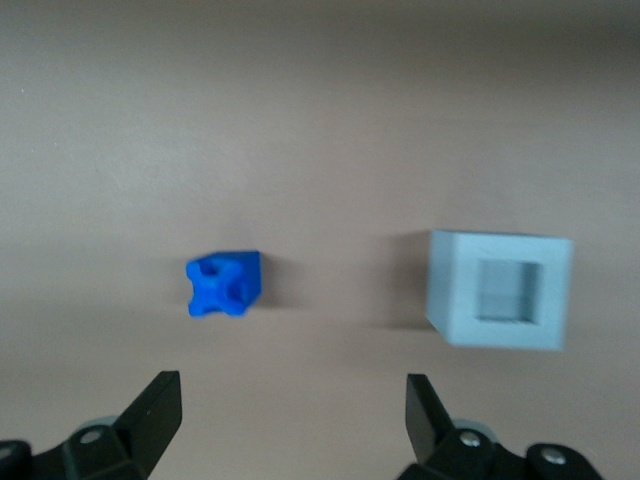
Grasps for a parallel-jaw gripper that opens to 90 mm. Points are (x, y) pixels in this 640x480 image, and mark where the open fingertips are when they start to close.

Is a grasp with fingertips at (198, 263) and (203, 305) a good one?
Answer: No

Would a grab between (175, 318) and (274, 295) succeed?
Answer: Yes

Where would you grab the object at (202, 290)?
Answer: [[197, 323], [247, 246]]

